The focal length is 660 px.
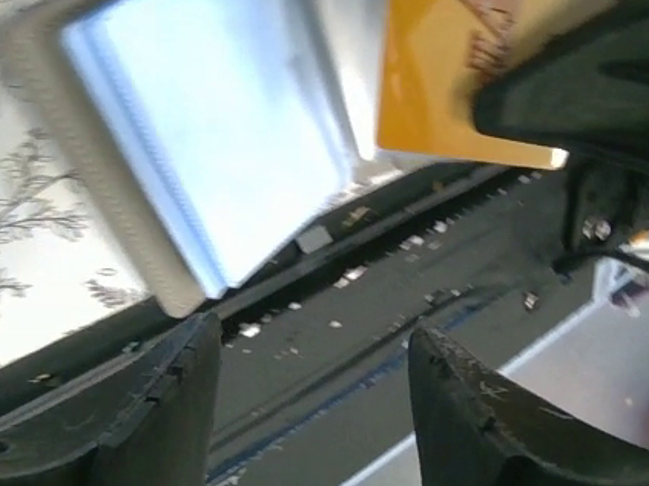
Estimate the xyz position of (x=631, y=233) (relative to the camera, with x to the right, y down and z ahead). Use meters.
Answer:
(0.181, -0.005, 0.389)

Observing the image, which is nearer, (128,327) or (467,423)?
(467,423)

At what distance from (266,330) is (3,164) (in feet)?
0.39

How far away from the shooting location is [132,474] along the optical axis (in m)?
0.08

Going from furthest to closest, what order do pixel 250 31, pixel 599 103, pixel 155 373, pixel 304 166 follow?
pixel 304 166 > pixel 250 31 > pixel 599 103 > pixel 155 373

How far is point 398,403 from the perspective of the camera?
32.9 centimetres

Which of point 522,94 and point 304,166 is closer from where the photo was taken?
point 522,94

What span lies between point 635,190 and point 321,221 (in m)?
0.21

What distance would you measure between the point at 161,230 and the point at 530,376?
0.947ft

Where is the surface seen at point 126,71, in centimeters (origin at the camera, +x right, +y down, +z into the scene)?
(-5.1, -4.4, 16.8)

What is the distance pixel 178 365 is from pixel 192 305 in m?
0.12

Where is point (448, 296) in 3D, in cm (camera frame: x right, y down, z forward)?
(6.0, 2.6, 32.2)

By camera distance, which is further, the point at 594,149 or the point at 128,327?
the point at 128,327

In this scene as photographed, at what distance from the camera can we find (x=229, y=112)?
0.627ft

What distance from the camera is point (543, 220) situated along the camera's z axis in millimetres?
347

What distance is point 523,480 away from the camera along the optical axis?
6.3cm

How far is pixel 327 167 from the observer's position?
8.89 inches

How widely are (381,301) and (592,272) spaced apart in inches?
6.90

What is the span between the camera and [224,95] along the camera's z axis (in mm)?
188

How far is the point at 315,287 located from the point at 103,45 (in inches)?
5.24

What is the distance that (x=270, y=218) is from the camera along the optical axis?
0.21m

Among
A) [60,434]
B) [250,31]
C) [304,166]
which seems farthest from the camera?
[304,166]

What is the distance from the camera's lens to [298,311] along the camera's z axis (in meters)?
0.26
